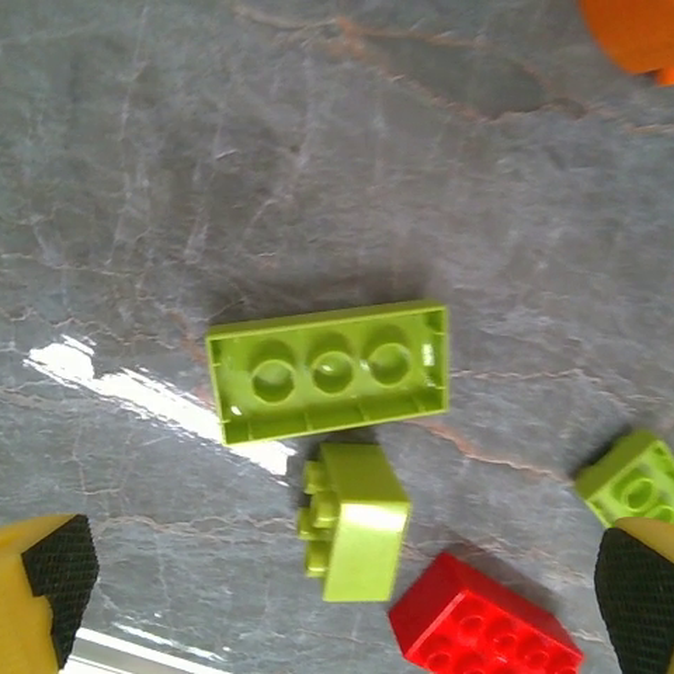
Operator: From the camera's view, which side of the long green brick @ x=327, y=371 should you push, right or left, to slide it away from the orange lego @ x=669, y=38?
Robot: Right
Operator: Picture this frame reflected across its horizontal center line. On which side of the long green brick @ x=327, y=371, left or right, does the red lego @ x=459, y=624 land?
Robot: Right
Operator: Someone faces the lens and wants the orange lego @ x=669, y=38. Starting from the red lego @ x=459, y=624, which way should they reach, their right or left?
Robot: Left
